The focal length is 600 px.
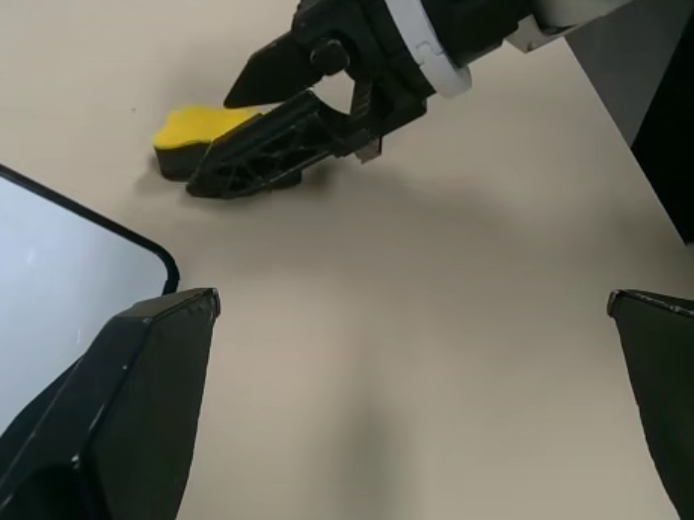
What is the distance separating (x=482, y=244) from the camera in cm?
24.7

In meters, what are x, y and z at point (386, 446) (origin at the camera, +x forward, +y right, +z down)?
(0.188, 0.013, 0.059)

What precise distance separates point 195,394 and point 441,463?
0.11 m

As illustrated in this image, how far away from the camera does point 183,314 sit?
0.09 meters

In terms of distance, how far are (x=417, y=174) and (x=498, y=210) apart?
1.69 inches

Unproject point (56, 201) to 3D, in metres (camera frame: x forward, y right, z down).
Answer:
(0.212, -0.102, -0.021)

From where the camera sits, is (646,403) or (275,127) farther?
(275,127)

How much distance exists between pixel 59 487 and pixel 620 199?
0.27m

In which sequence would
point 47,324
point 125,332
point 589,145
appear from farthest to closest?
point 589,145 > point 47,324 > point 125,332

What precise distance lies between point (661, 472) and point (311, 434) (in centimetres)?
12.4

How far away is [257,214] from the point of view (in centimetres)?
26.4

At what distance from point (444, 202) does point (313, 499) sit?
143mm

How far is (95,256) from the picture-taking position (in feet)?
0.69

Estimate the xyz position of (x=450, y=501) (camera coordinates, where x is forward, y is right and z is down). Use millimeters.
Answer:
(175, 31, 72)

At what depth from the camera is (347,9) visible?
0.722ft

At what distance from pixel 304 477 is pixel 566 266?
133 mm

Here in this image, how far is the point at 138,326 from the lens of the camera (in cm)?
7.5

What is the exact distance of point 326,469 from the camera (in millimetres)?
183

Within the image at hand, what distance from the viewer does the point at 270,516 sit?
0.569 ft

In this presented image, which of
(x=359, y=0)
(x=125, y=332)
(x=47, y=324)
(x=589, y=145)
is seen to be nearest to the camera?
(x=125, y=332)

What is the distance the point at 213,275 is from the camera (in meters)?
0.24

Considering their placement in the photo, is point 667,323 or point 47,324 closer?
point 667,323
